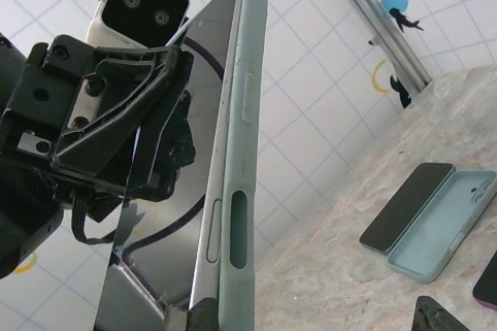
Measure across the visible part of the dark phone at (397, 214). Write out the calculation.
Actual span ≈ 14.5 cm
Edge pixels: (371, 247), (439, 163)
Span in the image = √((439 - 371)² + (247 - 163)²) = 108 px
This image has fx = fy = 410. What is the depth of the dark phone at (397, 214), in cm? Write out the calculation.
Distance from the camera = focal length × actual span / span in the image = 410 × 14.5 / 108 = 55.0 cm
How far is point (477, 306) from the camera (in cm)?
34.3
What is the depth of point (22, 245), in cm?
26.5
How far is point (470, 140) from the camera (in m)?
0.545
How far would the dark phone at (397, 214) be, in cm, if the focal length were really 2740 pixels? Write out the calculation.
Distance from the camera = focal length × actual span / span in the image = 2740 × 14.5 / 108 = 367.9 cm
